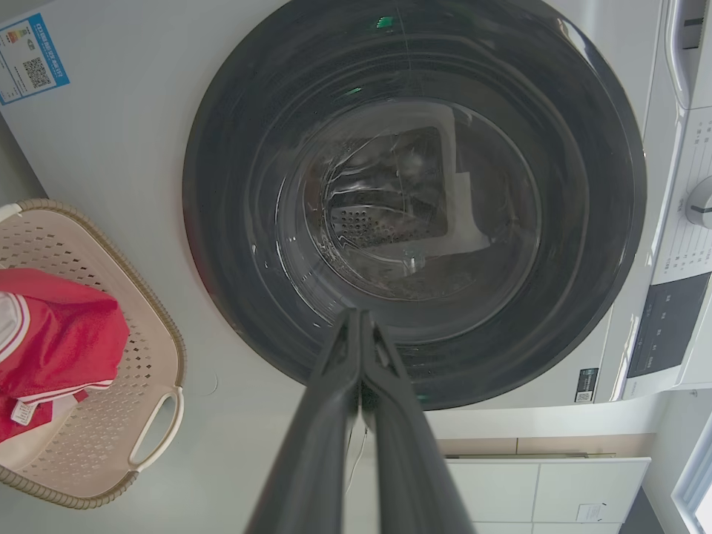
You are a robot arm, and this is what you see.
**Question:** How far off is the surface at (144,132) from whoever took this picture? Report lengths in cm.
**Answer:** 36.7 centimetres

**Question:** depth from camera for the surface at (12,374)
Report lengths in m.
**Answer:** 0.308 metres

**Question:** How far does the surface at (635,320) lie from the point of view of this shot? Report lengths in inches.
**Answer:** 16.2 inches

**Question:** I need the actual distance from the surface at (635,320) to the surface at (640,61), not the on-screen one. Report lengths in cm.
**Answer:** 27.9 centimetres

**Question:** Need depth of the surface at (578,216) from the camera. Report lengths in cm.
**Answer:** 33.1 centimetres

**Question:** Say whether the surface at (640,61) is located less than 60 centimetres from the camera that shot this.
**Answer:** yes

